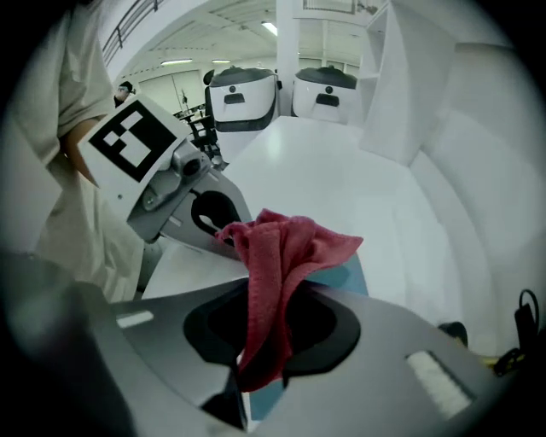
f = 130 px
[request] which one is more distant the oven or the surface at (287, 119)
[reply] I can't answer that: there isn't an oven in the photo.
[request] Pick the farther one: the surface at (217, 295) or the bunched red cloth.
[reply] The bunched red cloth.
